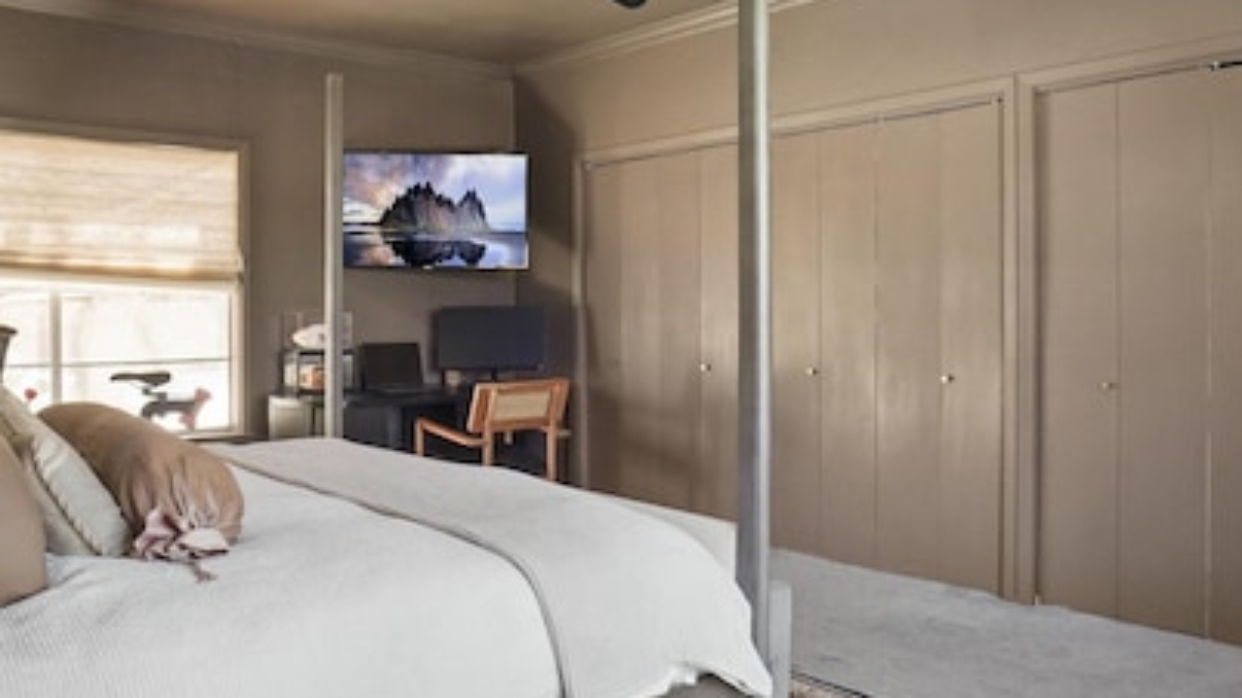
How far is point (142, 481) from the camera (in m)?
1.90
